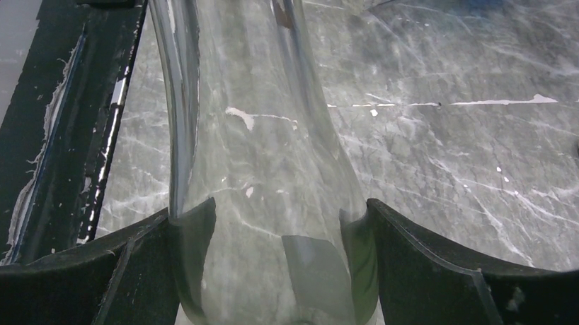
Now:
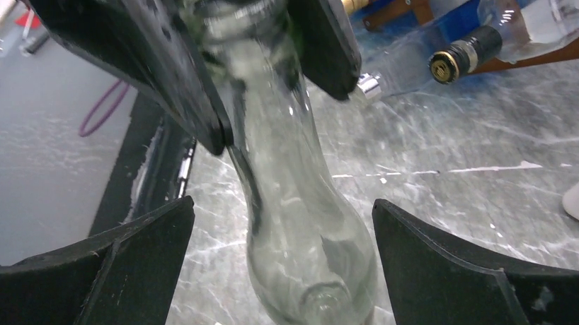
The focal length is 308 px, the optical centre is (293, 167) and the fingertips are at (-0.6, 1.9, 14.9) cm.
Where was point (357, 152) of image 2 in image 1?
[343, 77]
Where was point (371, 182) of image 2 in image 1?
[360, 114]
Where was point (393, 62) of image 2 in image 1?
out of view
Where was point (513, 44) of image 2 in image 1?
out of view
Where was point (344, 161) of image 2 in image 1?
[326, 87]
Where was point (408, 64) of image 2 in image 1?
out of view
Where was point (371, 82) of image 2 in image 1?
out of view
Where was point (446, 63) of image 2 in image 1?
out of view
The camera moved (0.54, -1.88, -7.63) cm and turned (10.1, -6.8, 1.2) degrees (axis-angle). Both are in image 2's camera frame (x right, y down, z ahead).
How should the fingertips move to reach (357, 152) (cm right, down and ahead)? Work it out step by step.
Same point in image 1: (343, 77)
Lens distortion: small
Corrected for the turn = (343, 77) rotated by (-10.1, 6.8, -1.2) degrees = (378, 131)
Parallax in x = 378 − 357 = 21 px
Pixels from centre = 378 − 293 = 85 px
Depth = (focal length × move right − pixels from centre × move ahead) ÷ parallax = (308 × 0.54 − 85 × (-7.63)) ÷ 21 = (166.32 − (-648.55)) ÷ 21 = 814.87 ÷ 21 = 38.8 cm
Right of the camera = (x − centre x) × depth ÷ focal length = (357 − 293) × 38.8 ÷ 308 = 8.1 cm
Down from the camera = (y − centre y) × depth ÷ focal length = (152 − 167) × 38.8 ÷ 308 = -1.9 cm
Offset = (right, down, depth) − fingertips = (8.1, -1.9, 38.8) − (-0.6, 1.9, 14.9) = (8.7, -3.8, 23.9) cm
Between the fingers? no
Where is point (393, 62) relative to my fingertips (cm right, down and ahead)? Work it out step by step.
Same point in image 1: out of view, so can't triangulate
Estimated depth ≈ 33.0 cm
Right of the camera = (x − centre x) × depth ÷ focal length = (393 − 293) × 33.0 ÷ 308 = 10.7 cm
Down from the camera = (y − centre y) × depth ÷ focal length = (62 − 167) × 33.0 ÷ 308 = -11.2 cm
Offset = (right, down, depth) − fingertips = (10.7, -11.2, 33.0) − (-0.6, 1.9, 14.9) = (11.3, -13.1, 18.1) cm
Between the fingers? no
